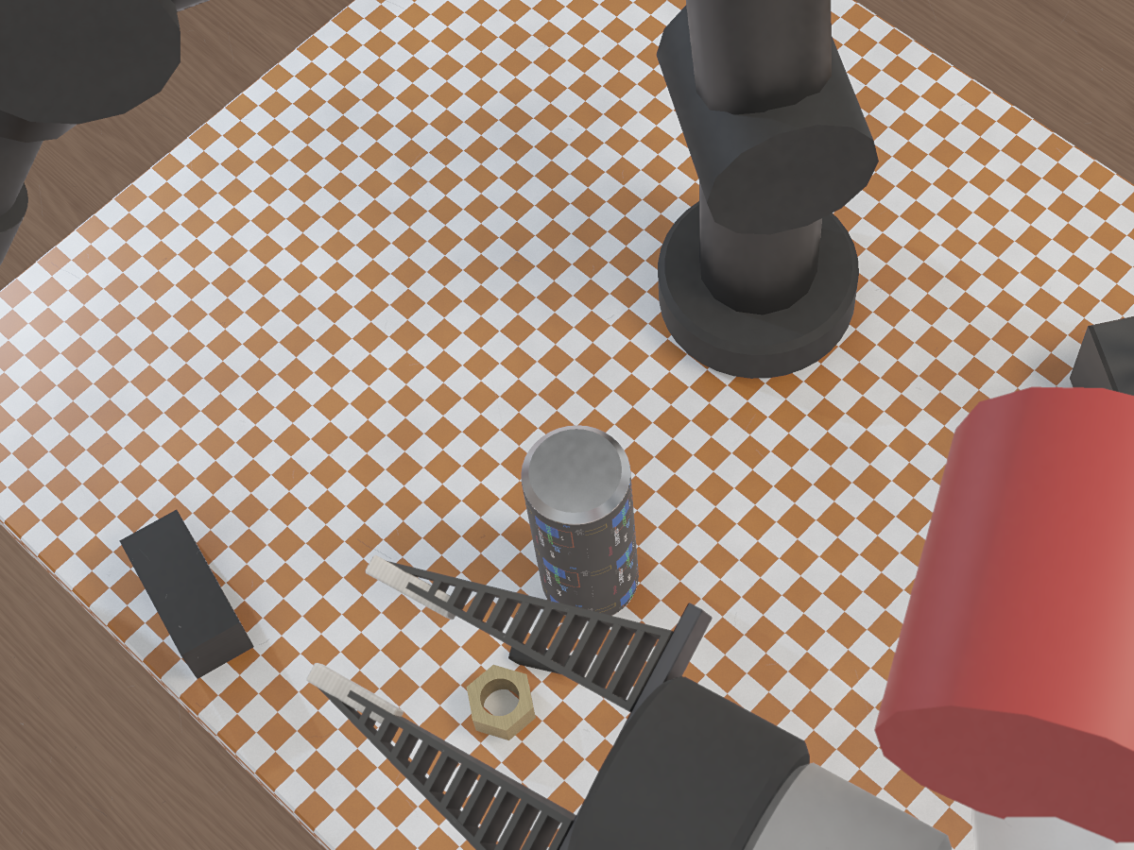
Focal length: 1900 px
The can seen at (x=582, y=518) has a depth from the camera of 905 millimeters.
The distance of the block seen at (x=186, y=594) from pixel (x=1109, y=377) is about 501 millimeters.
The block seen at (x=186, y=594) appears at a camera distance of 1005 millimeters.
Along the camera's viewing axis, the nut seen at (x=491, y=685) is 997 millimeters out.
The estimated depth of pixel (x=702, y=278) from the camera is 1072 millimeters.
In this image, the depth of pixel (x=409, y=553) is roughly 1047 millimeters.
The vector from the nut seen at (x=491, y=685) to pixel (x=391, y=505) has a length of 126 millimeters.
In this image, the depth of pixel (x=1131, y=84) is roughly 2263 millimeters.
